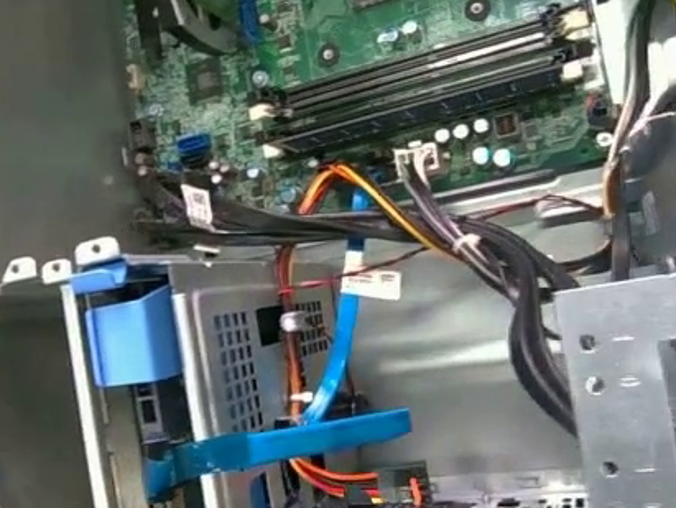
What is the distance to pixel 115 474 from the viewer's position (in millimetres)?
214

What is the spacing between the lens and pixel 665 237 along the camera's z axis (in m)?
0.200

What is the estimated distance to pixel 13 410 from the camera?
0.245 meters

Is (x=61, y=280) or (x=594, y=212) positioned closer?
(x=61, y=280)

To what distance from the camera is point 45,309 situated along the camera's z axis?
0.917 ft

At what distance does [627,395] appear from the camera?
0.153 m

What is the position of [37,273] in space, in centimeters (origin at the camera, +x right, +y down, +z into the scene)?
(-10.0, 0.7, 21.4)

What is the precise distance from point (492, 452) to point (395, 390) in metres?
0.057

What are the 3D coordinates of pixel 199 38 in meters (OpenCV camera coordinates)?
(-0.064, -0.099, 0.303)

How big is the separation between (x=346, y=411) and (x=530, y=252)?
0.117m

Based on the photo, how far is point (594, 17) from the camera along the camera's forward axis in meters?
0.292

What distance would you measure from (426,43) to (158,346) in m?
0.198

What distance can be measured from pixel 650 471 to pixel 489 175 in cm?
17.9

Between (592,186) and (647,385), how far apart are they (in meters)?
0.164

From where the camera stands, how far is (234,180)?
0.352 metres

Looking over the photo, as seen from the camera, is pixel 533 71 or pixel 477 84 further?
pixel 477 84

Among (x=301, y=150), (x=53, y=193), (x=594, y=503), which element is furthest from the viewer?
(x=301, y=150)

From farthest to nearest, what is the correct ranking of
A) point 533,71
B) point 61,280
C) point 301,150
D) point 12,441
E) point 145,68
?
point 145,68 → point 301,150 → point 533,71 → point 12,441 → point 61,280

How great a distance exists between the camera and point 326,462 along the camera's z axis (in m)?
0.303

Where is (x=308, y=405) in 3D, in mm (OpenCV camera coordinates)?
(-13, 65, 276)

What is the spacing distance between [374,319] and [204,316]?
13.6 cm

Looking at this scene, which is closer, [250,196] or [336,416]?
[336,416]

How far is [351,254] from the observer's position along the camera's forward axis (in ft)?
0.929
